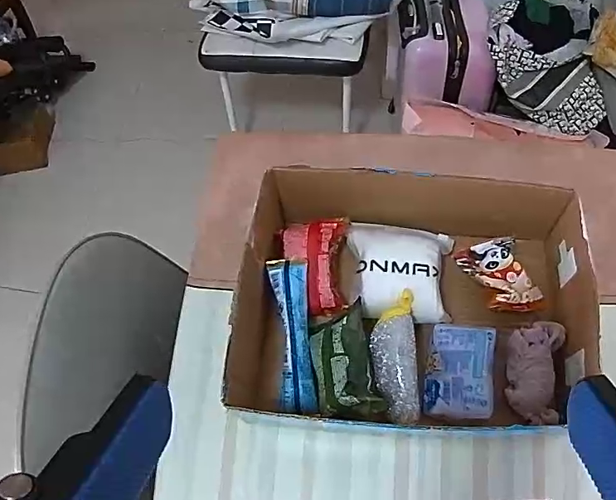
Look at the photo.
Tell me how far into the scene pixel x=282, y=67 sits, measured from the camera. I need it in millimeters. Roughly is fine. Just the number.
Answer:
1216
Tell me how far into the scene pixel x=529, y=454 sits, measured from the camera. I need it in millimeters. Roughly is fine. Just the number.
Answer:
470
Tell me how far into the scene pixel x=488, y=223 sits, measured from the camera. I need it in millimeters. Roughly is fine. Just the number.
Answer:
559
